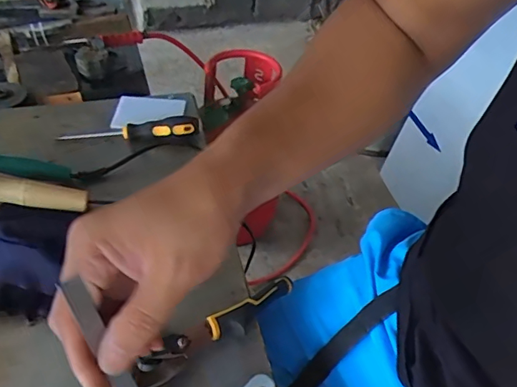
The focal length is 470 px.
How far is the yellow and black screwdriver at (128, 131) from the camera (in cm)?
65.5
